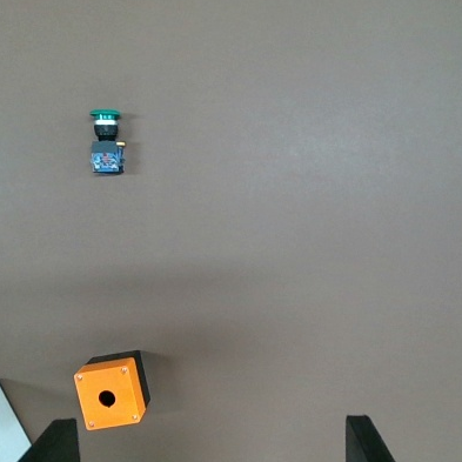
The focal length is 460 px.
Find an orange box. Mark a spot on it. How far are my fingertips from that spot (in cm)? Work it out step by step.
Where the fingertips would meet: at (212, 425), depth ≈ 16.4 cm
Orange box: at (111, 383), depth ≈ 58.1 cm
Ahead = object depth - fingertip depth = 58.1 - 16.4 = 41.7 cm
Right of the fingertips ≈ -15.8 cm
Down from the fingertips ≈ 10.0 cm
Total distance = √(ahead² + right² + down²) = √(41.7² + (-15.8)² + 10.0²) = 45.7 cm
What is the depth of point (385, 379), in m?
0.64
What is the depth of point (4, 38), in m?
0.59
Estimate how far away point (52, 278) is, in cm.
62.8
